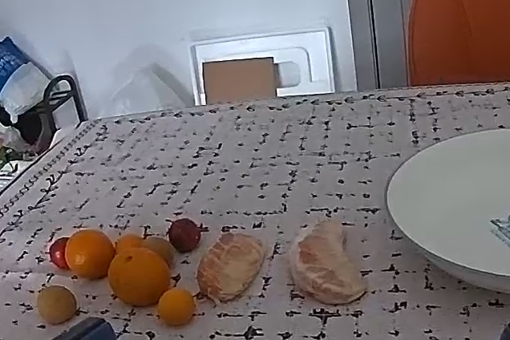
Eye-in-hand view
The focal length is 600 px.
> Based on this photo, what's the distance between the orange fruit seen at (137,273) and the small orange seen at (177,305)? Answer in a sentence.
The 3D distance between the orange fruit seen at (137,273) and the small orange seen at (177,305) comes to 3.9 cm.
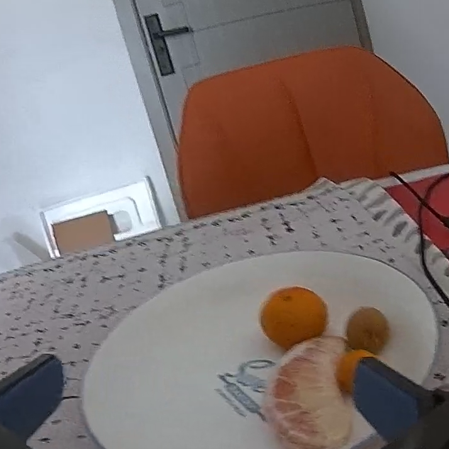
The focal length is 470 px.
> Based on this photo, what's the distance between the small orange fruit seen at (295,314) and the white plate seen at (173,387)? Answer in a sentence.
The 3D distance between the small orange fruit seen at (295,314) and the white plate seen at (173,387) comes to 9.0 cm.
